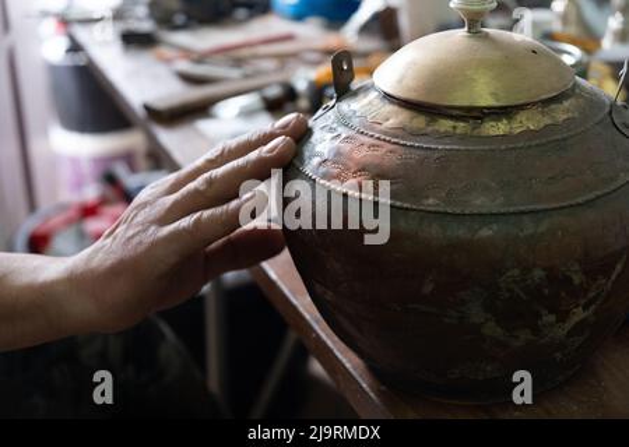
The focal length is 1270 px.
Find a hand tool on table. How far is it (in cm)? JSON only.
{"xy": [208, 95], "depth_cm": 164.9}
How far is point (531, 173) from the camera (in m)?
1.014
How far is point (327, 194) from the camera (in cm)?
105.4
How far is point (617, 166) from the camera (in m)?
1.037
